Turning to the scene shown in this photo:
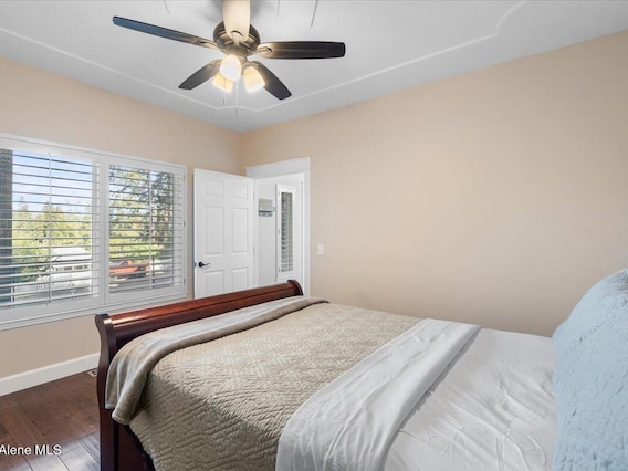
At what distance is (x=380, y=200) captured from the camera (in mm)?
3287

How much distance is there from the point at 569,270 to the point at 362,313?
1600 mm

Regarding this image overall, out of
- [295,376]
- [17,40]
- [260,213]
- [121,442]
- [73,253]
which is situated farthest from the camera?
[260,213]

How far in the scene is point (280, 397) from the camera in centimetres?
108

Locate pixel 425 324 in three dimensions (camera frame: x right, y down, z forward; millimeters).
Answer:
(662, 534, 1946)

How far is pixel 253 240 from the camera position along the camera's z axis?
4.29 m

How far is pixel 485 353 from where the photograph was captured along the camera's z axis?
1552 millimetres

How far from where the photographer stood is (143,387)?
4.32 feet

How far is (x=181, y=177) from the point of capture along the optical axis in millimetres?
3663

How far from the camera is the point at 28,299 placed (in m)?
2.56

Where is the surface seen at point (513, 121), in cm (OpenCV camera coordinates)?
(159, -92, 263)

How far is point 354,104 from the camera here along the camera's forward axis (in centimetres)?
344

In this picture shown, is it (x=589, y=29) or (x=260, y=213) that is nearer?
(x=589, y=29)

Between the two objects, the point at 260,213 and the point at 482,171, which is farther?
the point at 260,213

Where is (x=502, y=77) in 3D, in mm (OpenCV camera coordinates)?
(1534, -1290, 2677)

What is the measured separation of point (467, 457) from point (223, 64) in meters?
2.06

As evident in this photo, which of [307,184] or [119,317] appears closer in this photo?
[119,317]

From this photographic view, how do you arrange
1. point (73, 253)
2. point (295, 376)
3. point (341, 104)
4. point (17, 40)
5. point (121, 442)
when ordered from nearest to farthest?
point (295, 376) < point (121, 442) < point (17, 40) < point (73, 253) < point (341, 104)

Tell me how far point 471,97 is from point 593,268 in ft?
5.32

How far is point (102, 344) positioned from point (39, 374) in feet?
5.93

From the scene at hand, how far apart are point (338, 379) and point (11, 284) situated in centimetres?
284

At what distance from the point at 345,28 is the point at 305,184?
71.1 inches

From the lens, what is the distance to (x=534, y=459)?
32.1 inches
